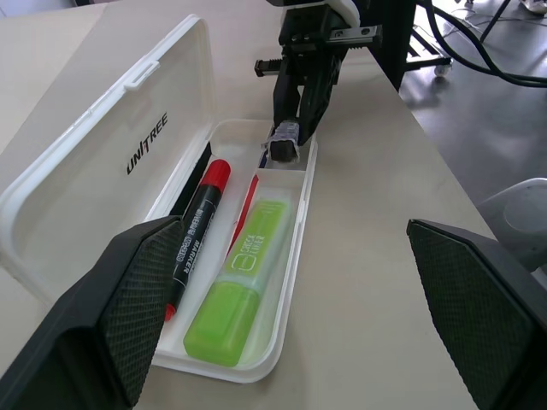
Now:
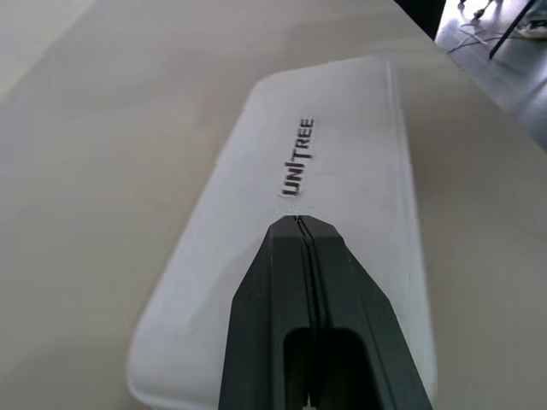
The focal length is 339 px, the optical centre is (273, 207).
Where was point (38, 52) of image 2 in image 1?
[48, 86]
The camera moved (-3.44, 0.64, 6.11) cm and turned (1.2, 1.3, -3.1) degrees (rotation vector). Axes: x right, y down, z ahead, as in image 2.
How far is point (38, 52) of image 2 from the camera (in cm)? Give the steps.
Same point in image 1: (48, 86)
Lens distortion: small
With the camera's turn undone = (48, 86) rotated by (-1.2, -1.3, 3.1) degrees = (45, 80)
Parallax in y = 80 - 52 = 28 px
Pixels from centre = 80 - 207 = -127 px
Depth = (focal length · move down - pixels from centre · move ahead) / parallax = (339 · 0.64 - (-127) · 6.11) / 28 = (216.96 - (-775.97)) / 28 = 992.93 / 28 = 35.5 cm
